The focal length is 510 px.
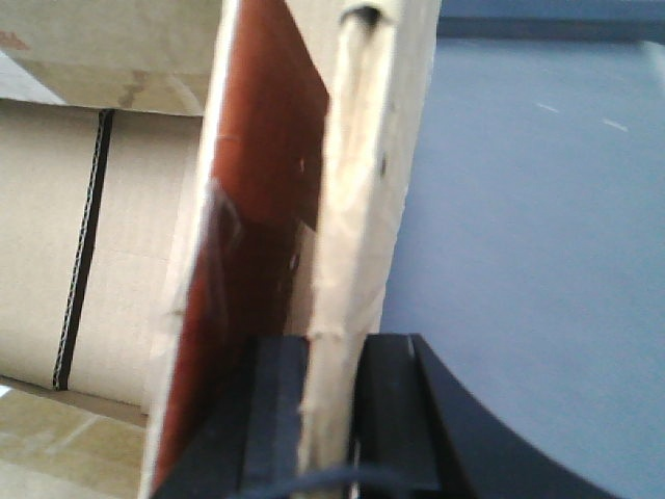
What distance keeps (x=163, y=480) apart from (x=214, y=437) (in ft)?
0.037

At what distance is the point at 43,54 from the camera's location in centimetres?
24.8

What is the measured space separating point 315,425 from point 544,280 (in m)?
0.534

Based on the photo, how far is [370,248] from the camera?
0.321ft

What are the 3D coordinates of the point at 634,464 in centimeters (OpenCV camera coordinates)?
(27.2, 20.9, 46.4)

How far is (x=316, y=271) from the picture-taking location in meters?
0.085

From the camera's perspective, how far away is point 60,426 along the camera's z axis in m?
0.238

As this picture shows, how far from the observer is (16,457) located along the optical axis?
199mm

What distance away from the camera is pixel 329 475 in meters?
0.071

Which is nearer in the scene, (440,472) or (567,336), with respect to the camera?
(440,472)

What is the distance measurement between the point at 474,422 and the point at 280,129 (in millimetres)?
82

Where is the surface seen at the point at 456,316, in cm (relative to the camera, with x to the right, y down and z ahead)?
(13.4, 9.1, 55.3)

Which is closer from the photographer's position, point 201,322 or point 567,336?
point 201,322

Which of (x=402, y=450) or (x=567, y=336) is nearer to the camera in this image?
(x=402, y=450)

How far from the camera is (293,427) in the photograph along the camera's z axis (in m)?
0.079

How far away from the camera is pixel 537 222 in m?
0.598

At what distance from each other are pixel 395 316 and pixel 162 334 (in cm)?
32.1

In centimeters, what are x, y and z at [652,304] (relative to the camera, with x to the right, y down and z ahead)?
(32.5, 7.3, 52.6)

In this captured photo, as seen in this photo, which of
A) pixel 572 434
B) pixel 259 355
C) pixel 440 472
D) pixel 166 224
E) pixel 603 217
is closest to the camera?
pixel 440 472

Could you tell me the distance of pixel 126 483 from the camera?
0.613ft

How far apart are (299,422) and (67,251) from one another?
0.266 m

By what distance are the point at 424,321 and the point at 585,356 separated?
0.520ft

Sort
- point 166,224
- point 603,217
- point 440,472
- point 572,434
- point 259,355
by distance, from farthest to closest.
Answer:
point 603,217 > point 572,434 > point 166,224 > point 259,355 > point 440,472
